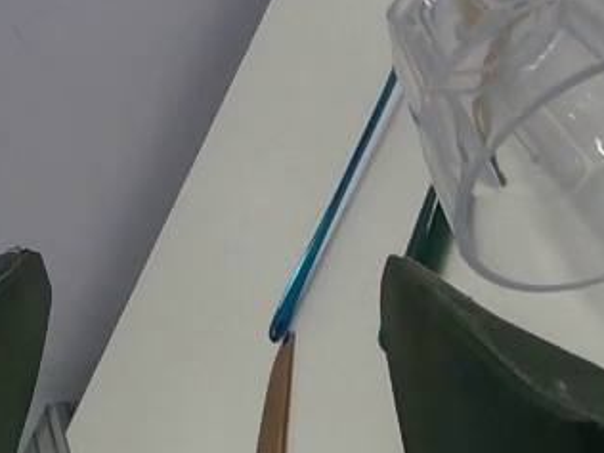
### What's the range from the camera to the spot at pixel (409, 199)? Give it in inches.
12.4

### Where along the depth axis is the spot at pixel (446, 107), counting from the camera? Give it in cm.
21.2

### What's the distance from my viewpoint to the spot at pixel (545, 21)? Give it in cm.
19.7

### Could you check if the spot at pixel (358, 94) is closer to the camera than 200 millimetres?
no

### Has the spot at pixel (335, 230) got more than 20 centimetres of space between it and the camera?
yes

